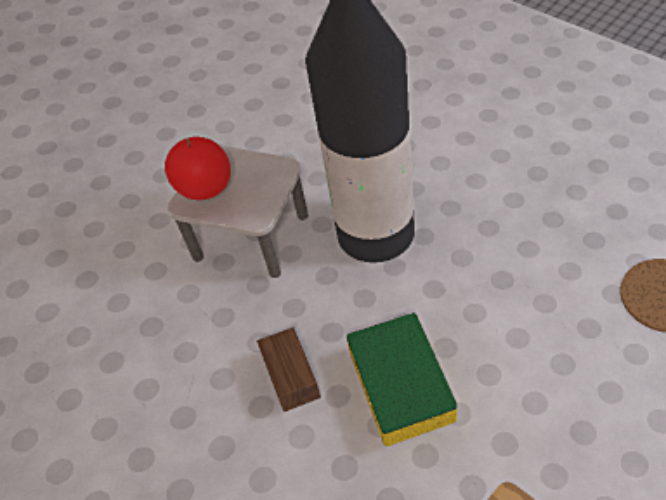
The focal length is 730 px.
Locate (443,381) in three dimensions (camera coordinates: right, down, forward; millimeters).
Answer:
(102, 121, 661)

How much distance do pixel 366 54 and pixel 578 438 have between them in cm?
38.8

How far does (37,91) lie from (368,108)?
0.60 m

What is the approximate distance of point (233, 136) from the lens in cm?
96.0

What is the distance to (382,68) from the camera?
0.62 m

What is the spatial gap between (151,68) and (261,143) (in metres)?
0.23

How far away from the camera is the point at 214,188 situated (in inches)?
29.51

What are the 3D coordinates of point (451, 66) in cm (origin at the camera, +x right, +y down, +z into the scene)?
(16.3, -24.8, 100.3)

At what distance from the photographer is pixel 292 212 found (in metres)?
0.86

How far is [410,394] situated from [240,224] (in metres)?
0.24

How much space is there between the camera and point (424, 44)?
104.1 cm

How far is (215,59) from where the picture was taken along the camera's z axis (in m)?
1.06

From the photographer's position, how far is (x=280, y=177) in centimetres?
78.7

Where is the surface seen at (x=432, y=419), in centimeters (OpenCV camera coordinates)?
(9.0, 15.3, 64.6)

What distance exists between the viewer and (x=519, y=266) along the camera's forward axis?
2.545ft

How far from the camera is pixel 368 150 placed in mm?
677
